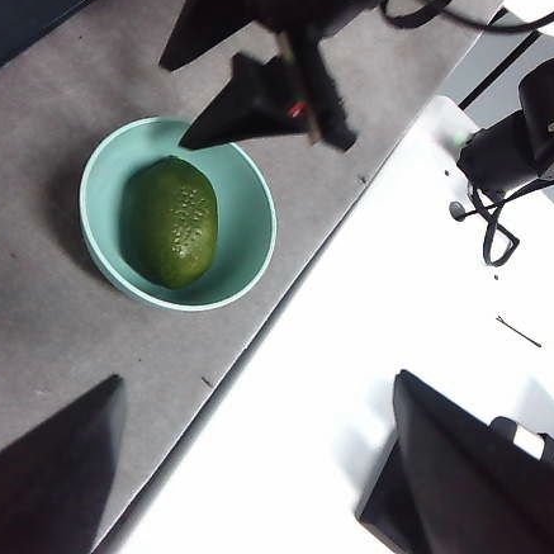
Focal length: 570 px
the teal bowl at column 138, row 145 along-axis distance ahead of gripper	0.256 m
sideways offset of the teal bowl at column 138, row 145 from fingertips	left by 0.078 m
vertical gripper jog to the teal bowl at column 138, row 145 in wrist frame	up by 0.007 m
